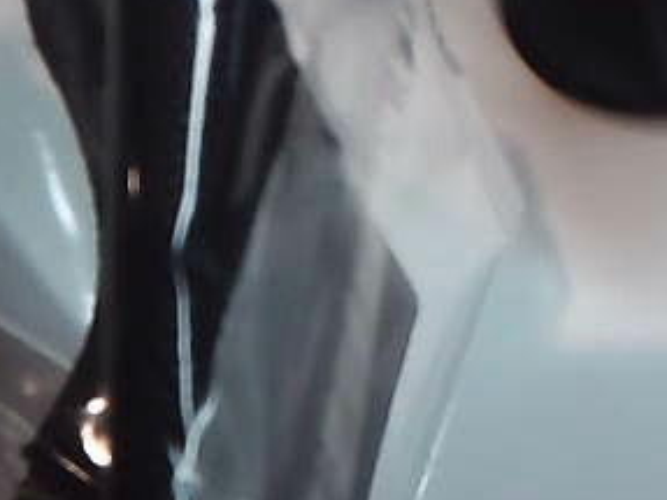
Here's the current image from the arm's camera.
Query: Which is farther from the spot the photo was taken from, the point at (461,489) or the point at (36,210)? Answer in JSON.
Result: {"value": "point at (36,210)"}
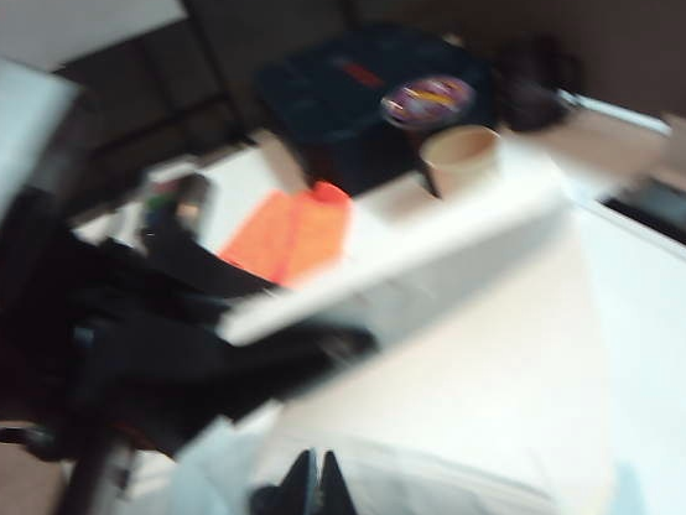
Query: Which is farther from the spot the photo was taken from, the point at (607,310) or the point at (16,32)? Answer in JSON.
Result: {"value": "point at (16,32)"}
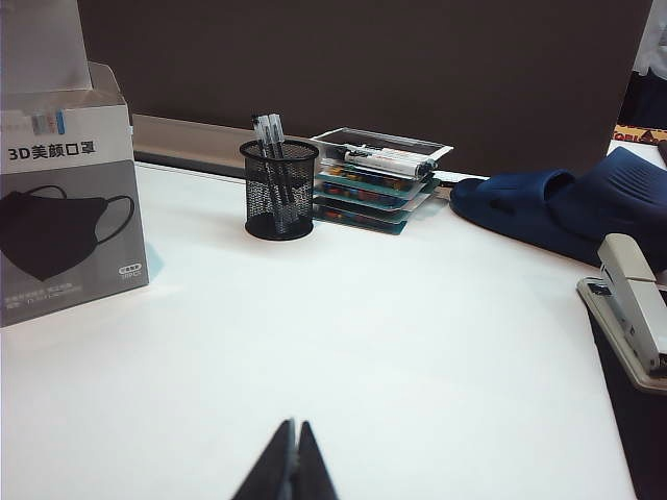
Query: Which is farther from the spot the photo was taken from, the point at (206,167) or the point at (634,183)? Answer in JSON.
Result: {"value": "point at (206,167)"}
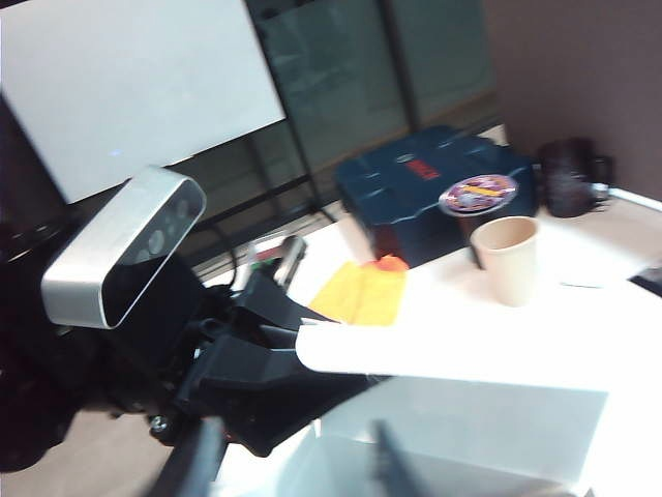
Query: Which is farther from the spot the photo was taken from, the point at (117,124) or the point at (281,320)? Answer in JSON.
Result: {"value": "point at (117,124)"}
